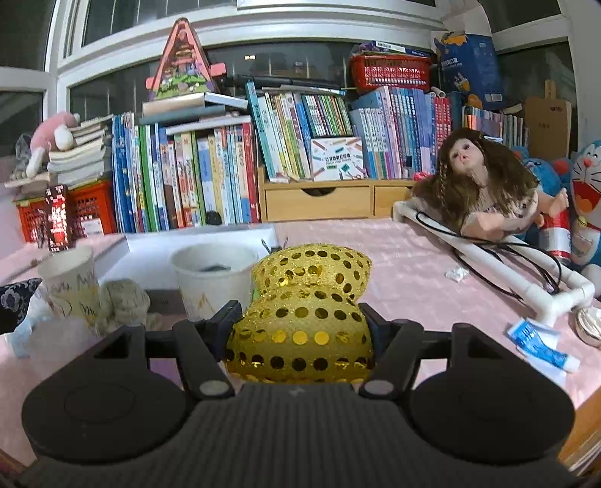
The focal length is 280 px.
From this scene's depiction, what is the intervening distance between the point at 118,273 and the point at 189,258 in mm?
246

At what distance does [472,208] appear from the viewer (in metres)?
0.377

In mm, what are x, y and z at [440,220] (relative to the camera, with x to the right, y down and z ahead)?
(237, -39, 438)

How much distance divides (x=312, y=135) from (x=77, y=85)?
0.854 m

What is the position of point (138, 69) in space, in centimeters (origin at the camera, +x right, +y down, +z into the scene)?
(-53.7, -57.7, 69.0)

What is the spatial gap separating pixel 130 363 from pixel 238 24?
876 mm

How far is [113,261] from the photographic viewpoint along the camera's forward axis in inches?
16.61

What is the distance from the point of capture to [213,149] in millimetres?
609

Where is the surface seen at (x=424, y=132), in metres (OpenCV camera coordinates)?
(0.310, -0.277, 0.623)

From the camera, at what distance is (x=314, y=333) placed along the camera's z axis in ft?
0.334

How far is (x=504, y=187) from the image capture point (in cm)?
35.6

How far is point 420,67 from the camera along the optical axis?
56.7 centimetres

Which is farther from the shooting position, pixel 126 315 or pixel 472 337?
pixel 126 315

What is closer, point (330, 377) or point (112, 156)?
point (330, 377)

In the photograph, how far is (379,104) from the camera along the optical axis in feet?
1.901

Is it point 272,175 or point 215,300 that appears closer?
point 215,300

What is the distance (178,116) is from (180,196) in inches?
7.49

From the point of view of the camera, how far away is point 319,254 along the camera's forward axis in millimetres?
146

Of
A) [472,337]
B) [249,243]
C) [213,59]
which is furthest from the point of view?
[213,59]

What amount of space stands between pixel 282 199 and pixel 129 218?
1.228 feet

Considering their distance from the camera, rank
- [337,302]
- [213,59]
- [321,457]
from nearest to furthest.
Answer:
1. [321,457]
2. [337,302]
3. [213,59]

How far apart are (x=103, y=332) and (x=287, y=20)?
848 millimetres

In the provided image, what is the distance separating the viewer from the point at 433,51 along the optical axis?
2.168 feet
